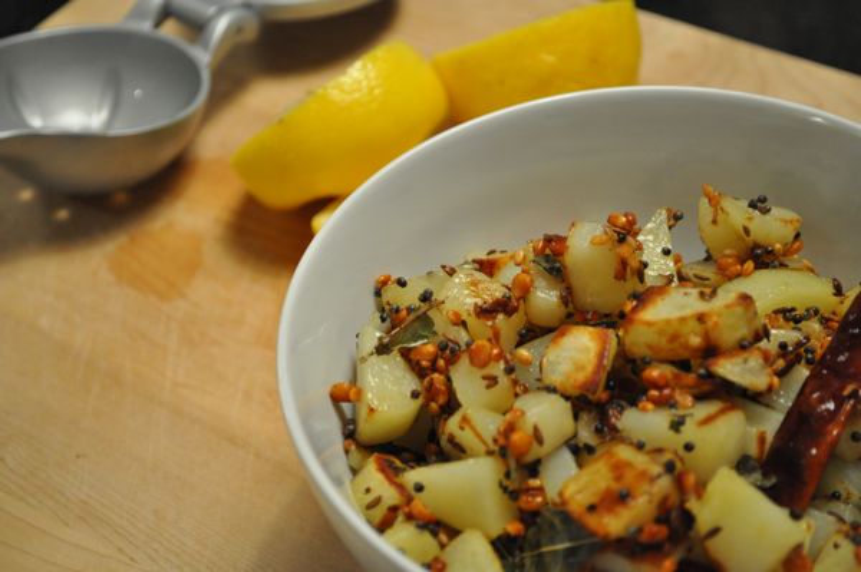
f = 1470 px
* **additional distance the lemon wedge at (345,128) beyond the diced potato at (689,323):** 11.3 centimetres
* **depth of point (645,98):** 35.8 centimetres
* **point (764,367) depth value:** 30.4 centimetres
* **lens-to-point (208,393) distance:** 39.5 centimetres
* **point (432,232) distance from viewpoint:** 36.1 centimetres
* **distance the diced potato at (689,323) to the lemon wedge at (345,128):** 14.7 centimetres
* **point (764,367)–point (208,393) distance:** 15.8 centimetres
